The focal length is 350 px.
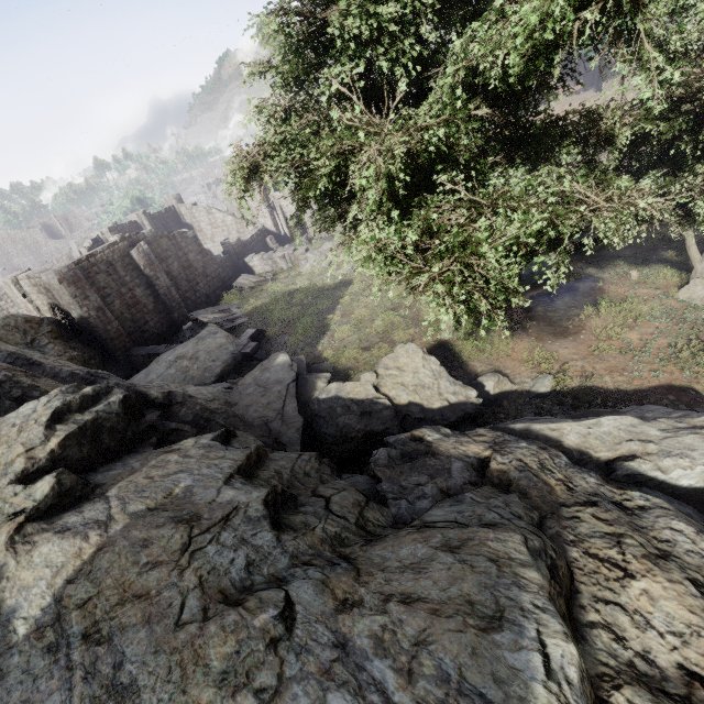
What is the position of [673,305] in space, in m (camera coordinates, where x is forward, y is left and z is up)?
(12.08, -11.04, 1.60)

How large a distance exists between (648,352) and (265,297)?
76.2 feet

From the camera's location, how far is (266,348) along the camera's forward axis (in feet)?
65.7

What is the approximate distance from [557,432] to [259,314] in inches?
842

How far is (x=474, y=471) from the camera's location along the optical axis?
223 inches

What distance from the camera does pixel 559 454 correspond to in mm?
5789

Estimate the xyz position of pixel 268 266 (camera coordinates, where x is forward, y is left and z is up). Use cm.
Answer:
(3288, 776, 796)

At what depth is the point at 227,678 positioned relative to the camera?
2676mm

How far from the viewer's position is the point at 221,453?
5.96m

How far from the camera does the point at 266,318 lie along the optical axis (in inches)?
928

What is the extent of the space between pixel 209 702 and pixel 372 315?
56.3 feet

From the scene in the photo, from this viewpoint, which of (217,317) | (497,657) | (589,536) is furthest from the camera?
(217,317)

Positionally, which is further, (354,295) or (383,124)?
(354,295)

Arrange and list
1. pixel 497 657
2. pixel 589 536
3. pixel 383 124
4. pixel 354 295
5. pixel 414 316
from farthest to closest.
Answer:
pixel 354 295 → pixel 414 316 → pixel 383 124 → pixel 589 536 → pixel 497 657

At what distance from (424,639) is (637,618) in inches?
87.3

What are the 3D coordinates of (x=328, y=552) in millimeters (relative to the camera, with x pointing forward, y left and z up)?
(3900, 262, -2224)

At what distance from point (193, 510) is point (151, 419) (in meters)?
5.49

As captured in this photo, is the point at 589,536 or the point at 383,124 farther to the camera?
the point at 383,124

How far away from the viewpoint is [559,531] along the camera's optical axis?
4.14 m

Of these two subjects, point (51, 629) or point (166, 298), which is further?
point (166, 298)

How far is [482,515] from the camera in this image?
13.8ft

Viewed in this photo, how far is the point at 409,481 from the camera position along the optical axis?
5633mm

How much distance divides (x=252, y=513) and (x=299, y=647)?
161 cm
